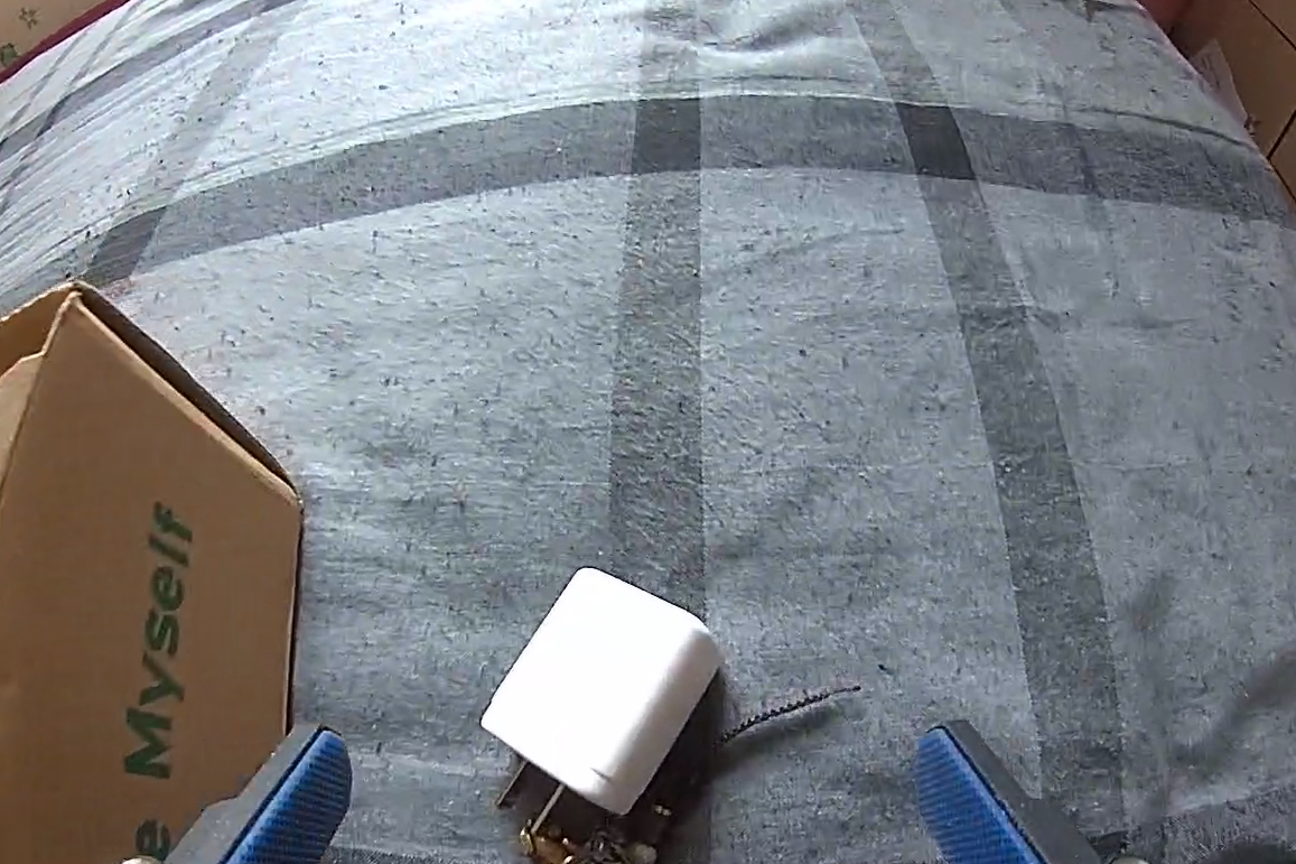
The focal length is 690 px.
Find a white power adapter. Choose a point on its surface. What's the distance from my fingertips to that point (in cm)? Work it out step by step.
Where the fingertips would meet: pixel (644, 717), depth ≈ 12.9 cm
White power adapter: pixel (608, 679), depth ≈ 15.9 cm
Ahead = object depth − fingertip depth = 15.9 − 12.9 = 3.0 cm
Right of the fingertips ≈ -0.8 cm
Down from the fingertips ≈ -0.1 cm
Straight-line distance = √(ahead² + right² + down²) = √(3.0² + (-0.8)² + (-0.1)²) = 3.1 cm
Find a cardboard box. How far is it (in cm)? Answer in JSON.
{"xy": [48, 603], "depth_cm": 9.9}
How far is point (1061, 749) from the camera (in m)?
0.16
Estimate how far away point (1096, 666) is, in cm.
16.2
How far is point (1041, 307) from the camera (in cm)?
20.8
